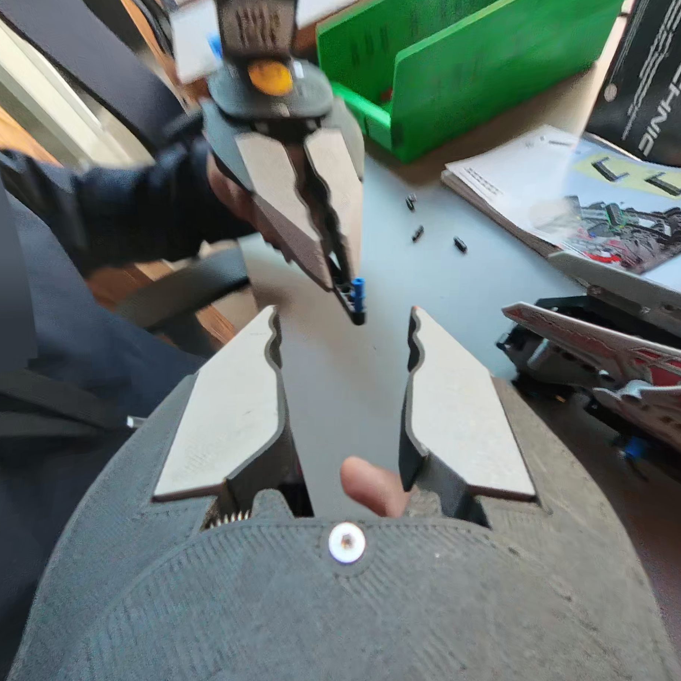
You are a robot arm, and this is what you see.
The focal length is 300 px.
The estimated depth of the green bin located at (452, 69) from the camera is 286 mm.
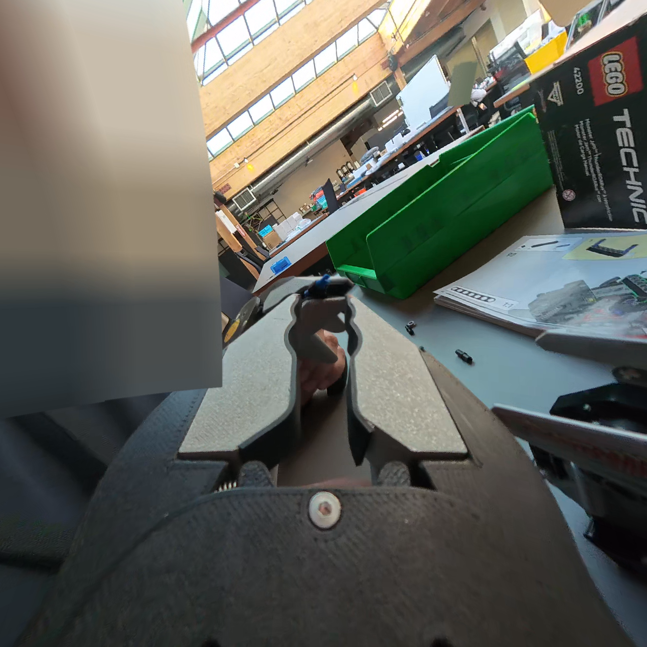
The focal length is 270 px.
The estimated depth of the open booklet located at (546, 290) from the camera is 217 mm.
